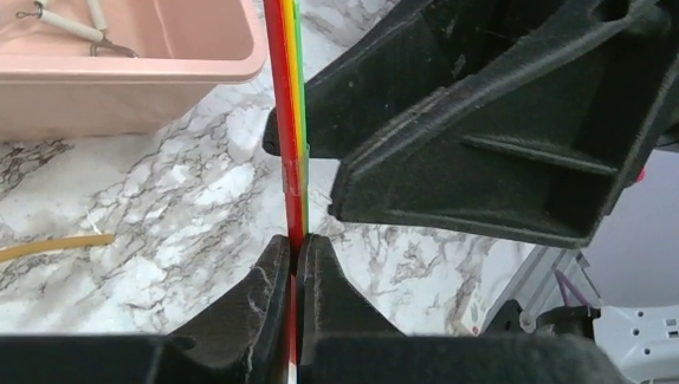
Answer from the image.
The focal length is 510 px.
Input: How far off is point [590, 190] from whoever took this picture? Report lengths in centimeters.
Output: It's roughly 14.6cm from the lens.
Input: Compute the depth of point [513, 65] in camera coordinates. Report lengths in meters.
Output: I'd say 0.125m.
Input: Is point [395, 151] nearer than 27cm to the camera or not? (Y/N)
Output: Y
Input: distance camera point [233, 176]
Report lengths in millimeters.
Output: That's 482mm.
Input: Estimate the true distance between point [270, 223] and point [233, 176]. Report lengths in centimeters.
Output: About 5.7cm, straight-line.
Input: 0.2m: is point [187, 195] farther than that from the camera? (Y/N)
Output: Y
